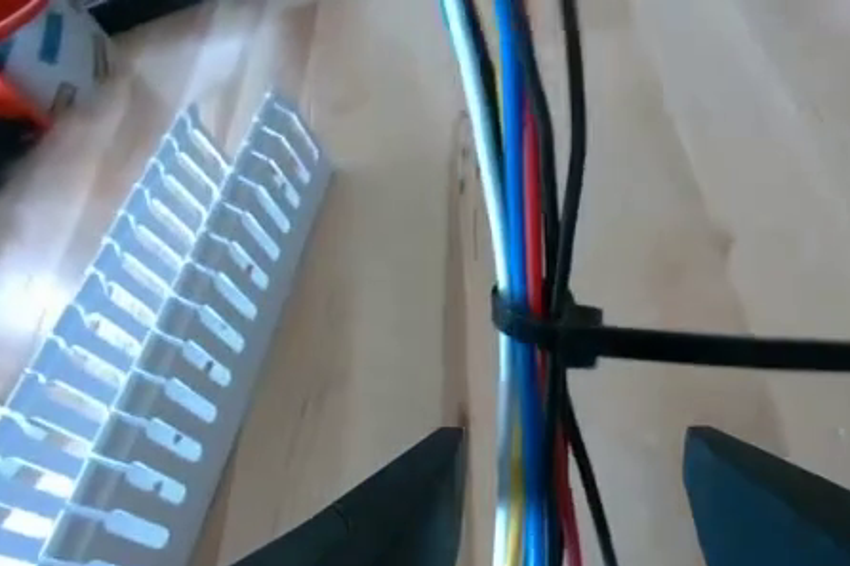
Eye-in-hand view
From the viewpoint of someone standing in front of the camera but facing away from the lens, on which side, left or right, does the white plastic cover strip @ [80, 504] sit relative to the stiff black ziptie @ [576, 340]?
1: right
2: left
Answer: 2
If a zoomed-in crop is centered on the white plastic cover strip @ [80, 504] and I want it on the stiff black ziptie @ [576, 340] instead, which way do I slide the crop, right or left?
1: left
2: right
Answer: 2
Which of the stiff black ziptie @ [576, 340] or the white plastic cover strip @ [80, 504] would a wiper moving upward from the image's bottom border reach sooner?
1: the white plastic cover strip
2: the stiff black ziptie
Answer: 1
